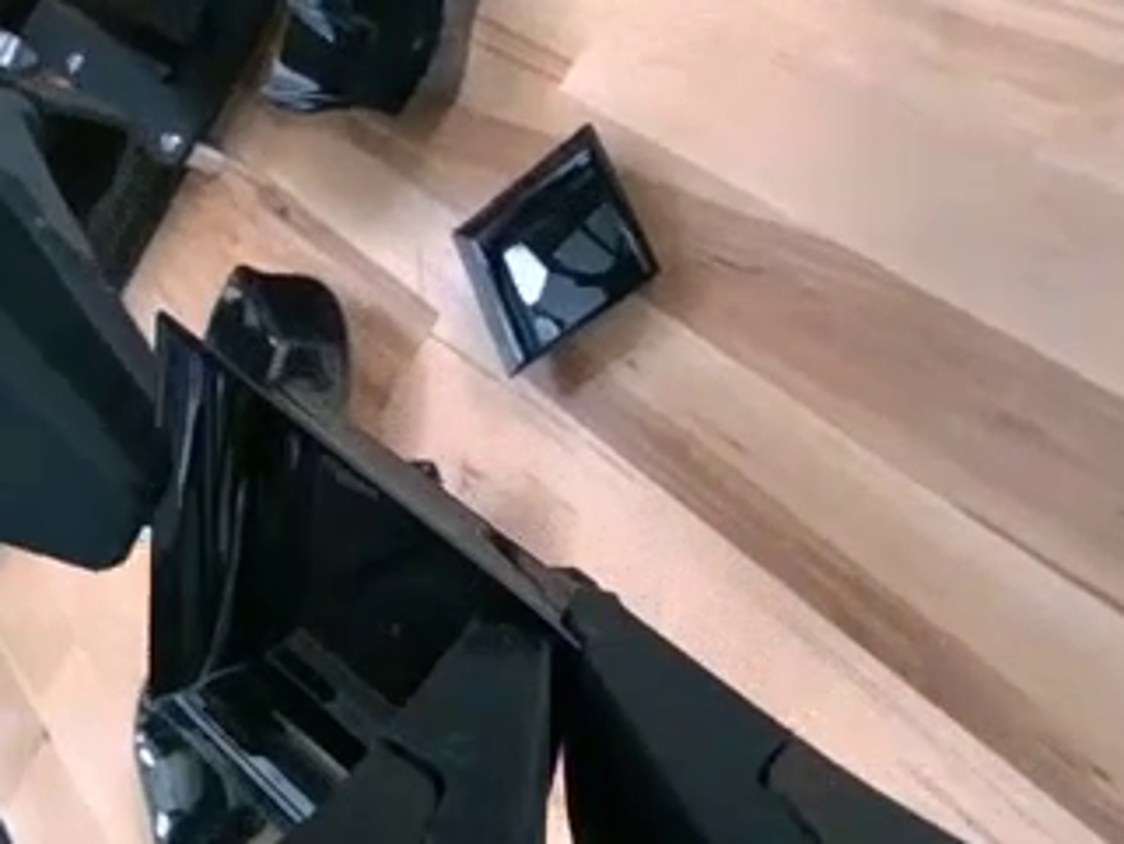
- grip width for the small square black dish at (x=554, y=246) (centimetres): 6.0
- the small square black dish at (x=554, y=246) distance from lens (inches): 14.7
